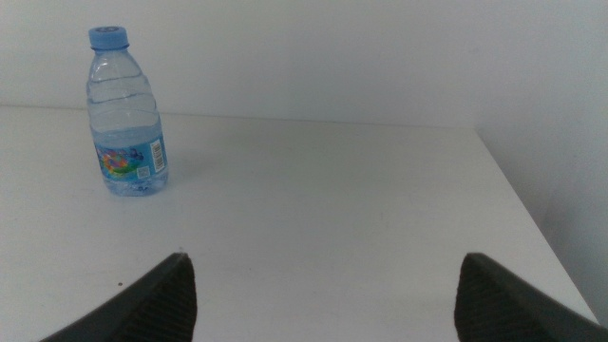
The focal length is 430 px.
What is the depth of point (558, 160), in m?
0.638
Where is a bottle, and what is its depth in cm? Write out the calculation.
Pixel: (121, 103)
Opposite edges: (109, 27), (137, 195)
Size in the image = √((137 - 109)² + (195 - 27)²) = 170 px
True size ≈ 16.2 cm
Depth = focal length · true size / size in the image = 430 · 16.2 / 170 = 41.0 cm
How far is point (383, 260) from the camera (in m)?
0.369
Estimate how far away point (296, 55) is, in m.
0.584
